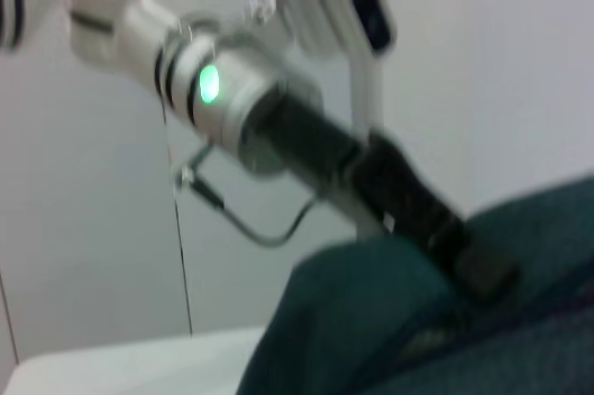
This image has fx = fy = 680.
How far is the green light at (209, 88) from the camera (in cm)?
41.8
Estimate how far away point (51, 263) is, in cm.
131.4
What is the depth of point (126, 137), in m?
1.246
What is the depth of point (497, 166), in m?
0.846
